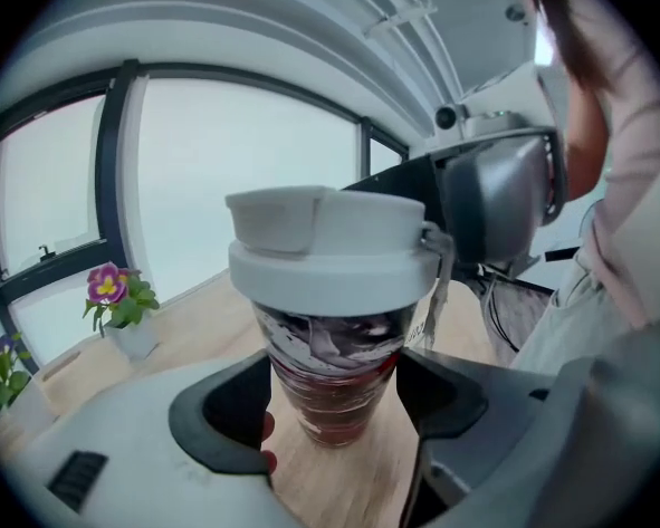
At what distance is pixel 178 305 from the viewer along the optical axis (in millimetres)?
327

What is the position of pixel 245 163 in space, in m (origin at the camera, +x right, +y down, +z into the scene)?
(-0.463, -0.554, 0.795)

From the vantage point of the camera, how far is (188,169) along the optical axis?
0.611 metres

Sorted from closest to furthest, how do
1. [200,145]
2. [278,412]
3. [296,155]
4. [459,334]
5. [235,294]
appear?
[278,412] < [459,334] < [235,294] < [200,145] < [296,155]

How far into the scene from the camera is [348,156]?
51.13 inches

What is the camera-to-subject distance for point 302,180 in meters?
1.063

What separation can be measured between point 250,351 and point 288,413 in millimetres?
114

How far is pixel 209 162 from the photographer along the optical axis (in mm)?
669

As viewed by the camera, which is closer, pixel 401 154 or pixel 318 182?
pixel 318 182

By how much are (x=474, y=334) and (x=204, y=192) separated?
1.115m

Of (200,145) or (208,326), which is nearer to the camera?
(208,326)

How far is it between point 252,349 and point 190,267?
78.8 cm

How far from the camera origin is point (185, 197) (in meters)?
0.642

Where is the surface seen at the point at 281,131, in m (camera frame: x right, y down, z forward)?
(-0.296, -0.825, 0.874)

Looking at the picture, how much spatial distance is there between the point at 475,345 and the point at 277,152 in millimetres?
1203

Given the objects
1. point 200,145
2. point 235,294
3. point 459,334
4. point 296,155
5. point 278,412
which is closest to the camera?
point 278,412

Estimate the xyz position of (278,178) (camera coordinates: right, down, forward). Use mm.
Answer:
(-312, -526, 948)

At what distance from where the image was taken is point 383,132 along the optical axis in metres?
1.434

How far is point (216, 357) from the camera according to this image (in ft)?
0.662

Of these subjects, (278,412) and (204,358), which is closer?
(278,412)

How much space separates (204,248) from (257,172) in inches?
19.95

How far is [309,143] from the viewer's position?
3.353ft

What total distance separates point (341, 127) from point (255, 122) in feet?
2.356
